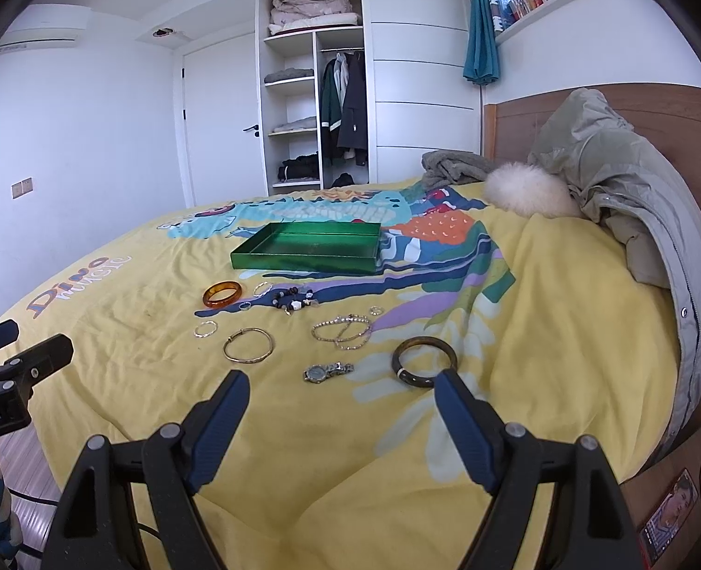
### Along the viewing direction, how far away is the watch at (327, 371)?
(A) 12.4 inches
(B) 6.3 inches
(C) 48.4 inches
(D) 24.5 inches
A

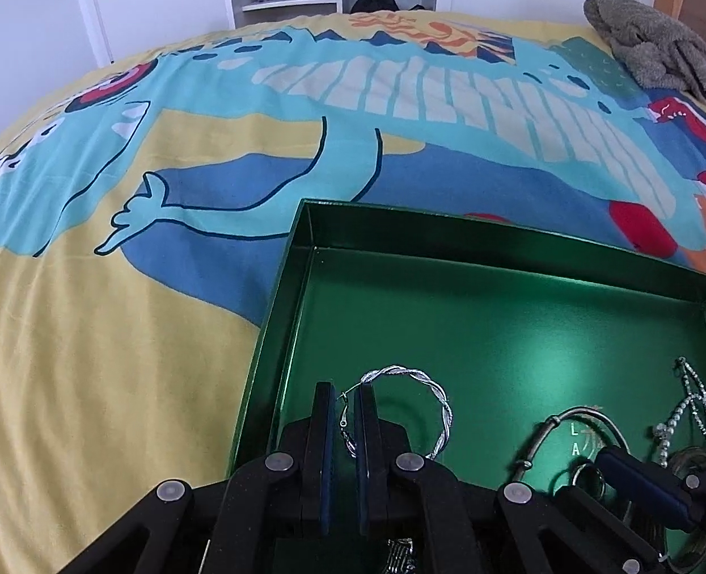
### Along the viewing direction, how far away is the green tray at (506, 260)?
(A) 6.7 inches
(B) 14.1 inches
A

